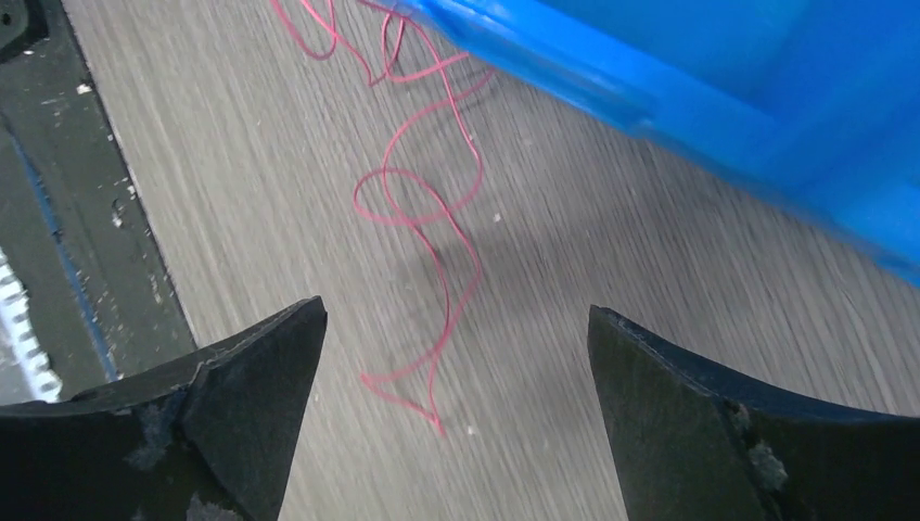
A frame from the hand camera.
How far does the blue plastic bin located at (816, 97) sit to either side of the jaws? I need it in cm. 8.0 centimeters right, roughly.
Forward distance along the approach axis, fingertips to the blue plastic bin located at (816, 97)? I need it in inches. About 0.4 inches along the axis.
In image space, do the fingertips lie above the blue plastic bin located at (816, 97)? No.
